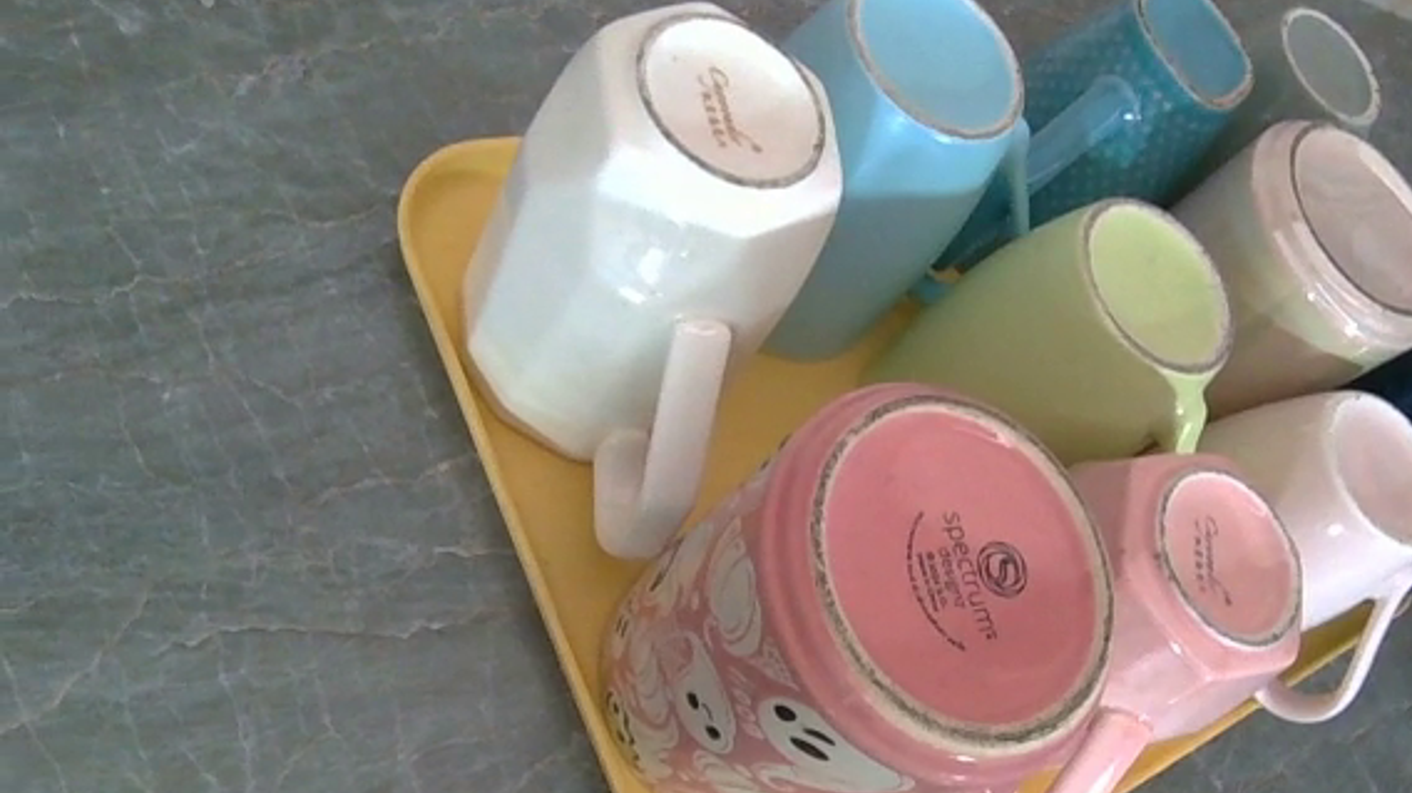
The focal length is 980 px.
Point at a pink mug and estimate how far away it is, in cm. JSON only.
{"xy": [876, 630], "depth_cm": 18.2}
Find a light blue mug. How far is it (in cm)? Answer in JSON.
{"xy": [921, 75], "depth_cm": 25.9}
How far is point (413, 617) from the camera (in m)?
0.262
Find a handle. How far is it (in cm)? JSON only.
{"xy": [642, 473], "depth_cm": 25.6}
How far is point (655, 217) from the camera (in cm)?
20.9
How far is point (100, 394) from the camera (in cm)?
24.7
